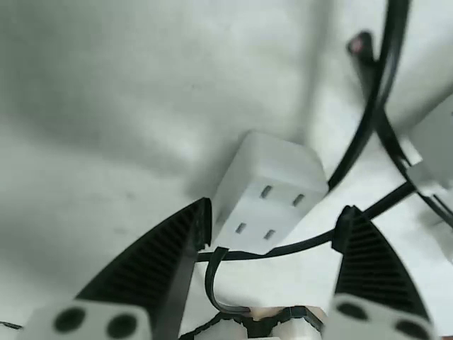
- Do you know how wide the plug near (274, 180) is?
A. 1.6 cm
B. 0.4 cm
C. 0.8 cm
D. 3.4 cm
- D. 3.4 cm
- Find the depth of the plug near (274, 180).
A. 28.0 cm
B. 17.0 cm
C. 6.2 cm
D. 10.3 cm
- D. 10.3 cm
